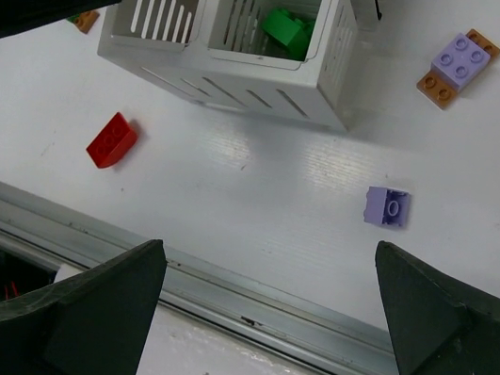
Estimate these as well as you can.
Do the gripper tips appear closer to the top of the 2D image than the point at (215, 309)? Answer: Yes.
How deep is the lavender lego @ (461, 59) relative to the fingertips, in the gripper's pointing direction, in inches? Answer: 7.8 in.
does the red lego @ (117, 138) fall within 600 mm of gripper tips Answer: yes
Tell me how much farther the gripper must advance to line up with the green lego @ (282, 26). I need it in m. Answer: Around 0.224 m to go.
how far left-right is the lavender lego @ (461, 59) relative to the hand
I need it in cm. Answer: From here, 14.9 cm right.
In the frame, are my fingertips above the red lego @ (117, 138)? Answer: No.
